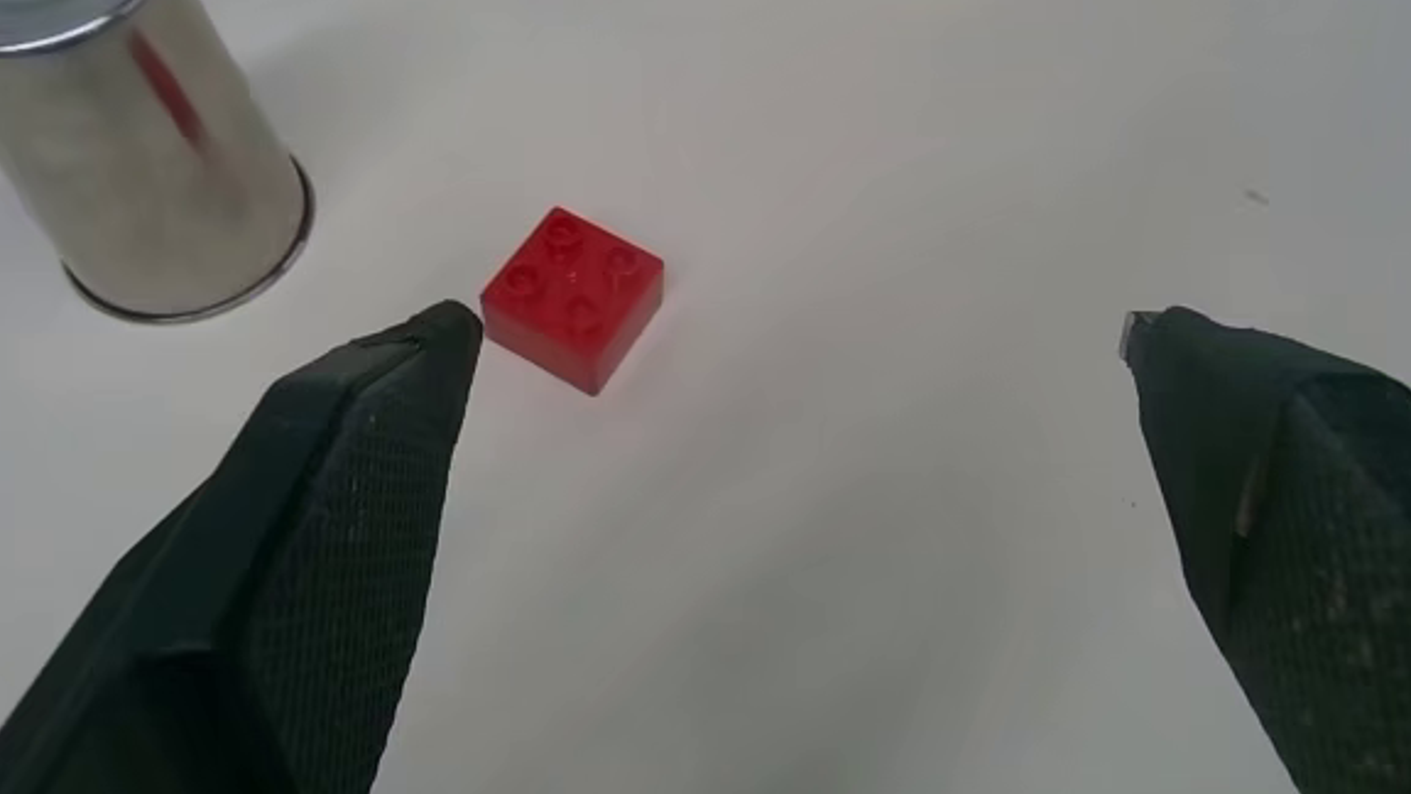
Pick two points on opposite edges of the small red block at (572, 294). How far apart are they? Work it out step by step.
Physical size ≈ 3.4 cm
Endpoints: (536, 361), (606, 233)
Apparent size = √((606 - 536)² + (361 - 233)²) = 146 px
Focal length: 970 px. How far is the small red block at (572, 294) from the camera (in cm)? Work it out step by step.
Distance from the camera = focal length × physical size / apparent size = 970 × 3.4 / 146 = 22.6 cm
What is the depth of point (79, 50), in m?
0.177
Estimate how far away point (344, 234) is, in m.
0.246
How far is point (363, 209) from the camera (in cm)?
25.1
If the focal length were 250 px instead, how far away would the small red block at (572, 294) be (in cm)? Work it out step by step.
Distance from the camera = focal length × physical size / apparent size = 250 × 3.4 / 146 = 5.8 cm
